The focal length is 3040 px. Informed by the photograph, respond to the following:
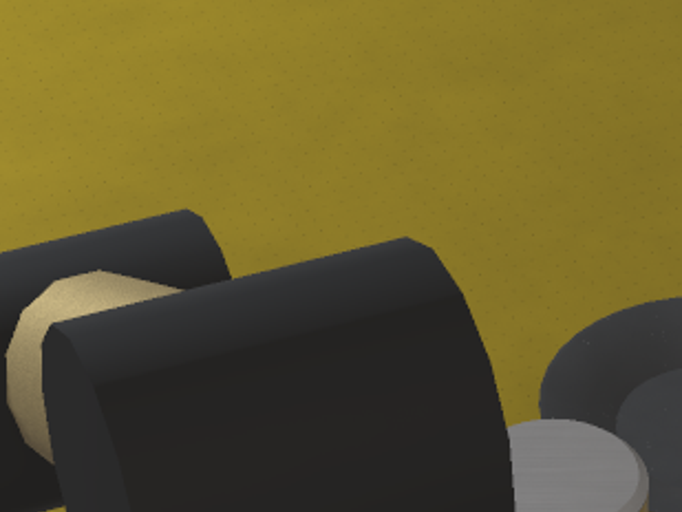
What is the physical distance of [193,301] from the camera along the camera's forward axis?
0.785m

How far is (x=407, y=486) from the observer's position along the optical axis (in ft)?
2.516

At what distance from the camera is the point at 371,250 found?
0.806 m

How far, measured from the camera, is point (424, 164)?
1.565m

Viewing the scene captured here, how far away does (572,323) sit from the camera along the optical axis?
57.33 inches

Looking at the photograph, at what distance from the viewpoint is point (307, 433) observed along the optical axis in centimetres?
75.8

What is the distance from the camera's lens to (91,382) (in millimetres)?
754
